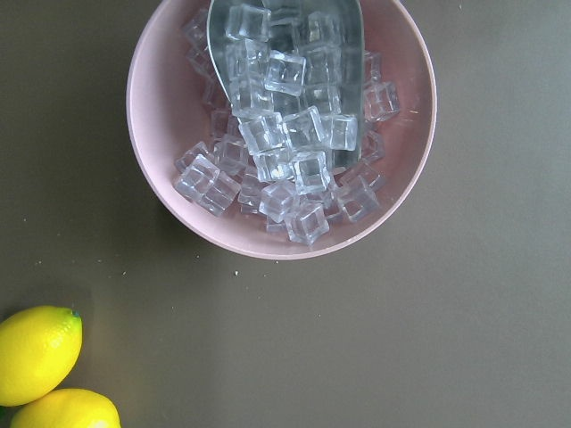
Question: Point 62,259 — depth?
[A] 29 inches [B] 124 inches [C] 60 inches [D] 14 inches
Answer: D

Question: how far away is point 542,395 from the camera in this shot
[A] 8 inches [B] 15 inches
Answer: B

Question: How far into the scene is point 145,115, counting from the camera?
[A] 5 inches [B] 11 inches [C] 2 inches
Answer: B

Question: From where this photo was taken, how far away is point 519,84?
[A] 2 inches [B] 4 inches [C] 7 inches [D] 14 inches
Answer: D

Question: Please give distance of point 252,164 from point 519,84.
[A] 20 inches [B] 10 inches
Answer: B

Question: How far away from the viewer does point 480,267 sit?
[A] 5 inches [B] 7 inches [C] 10 inches [D] 15 inches
Answer: D

Question: Of point 480,194 and point 252,164, is the latter farther from the camera?
[A] No [B] Yes
Answer: A

